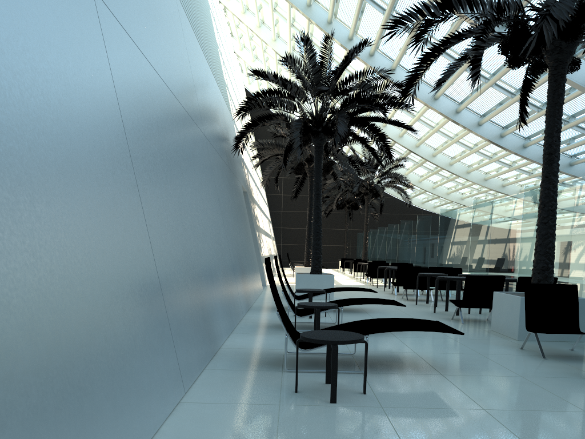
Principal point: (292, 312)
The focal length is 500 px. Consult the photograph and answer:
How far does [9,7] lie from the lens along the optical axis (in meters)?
2.42

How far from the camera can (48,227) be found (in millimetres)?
2375

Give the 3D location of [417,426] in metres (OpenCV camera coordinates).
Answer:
(0.89, 0.82, 3.56)

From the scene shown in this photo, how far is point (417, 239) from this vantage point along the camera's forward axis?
1838 centimetres

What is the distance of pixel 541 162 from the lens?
1882cm

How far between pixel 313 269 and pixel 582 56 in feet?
27.2

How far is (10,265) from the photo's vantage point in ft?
6.55

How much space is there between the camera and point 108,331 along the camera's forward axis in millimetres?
2851

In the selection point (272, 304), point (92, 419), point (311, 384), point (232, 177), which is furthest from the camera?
point (232, 177)

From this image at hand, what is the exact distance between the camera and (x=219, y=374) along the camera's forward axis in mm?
4933

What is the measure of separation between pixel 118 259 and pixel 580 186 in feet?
28.1

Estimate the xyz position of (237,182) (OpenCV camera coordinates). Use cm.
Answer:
(-152, -361, 1387)

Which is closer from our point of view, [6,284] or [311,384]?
[6,284]

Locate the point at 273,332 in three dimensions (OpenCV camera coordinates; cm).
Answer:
(-28, 31, 750)

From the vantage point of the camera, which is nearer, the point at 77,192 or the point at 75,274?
the point at 75,274

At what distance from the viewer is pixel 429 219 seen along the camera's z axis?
18298 mm

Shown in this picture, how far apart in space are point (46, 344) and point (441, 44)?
27.0 feet

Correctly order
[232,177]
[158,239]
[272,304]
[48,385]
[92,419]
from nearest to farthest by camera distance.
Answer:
[48,385] < [92,419] < [158,239] < [272,304] < [232,177]

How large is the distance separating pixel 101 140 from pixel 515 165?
2218 cm

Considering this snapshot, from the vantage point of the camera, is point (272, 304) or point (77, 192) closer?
point (77, 192)

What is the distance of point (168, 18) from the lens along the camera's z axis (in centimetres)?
732

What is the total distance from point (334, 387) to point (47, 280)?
242 cm

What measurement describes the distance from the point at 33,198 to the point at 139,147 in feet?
7.15
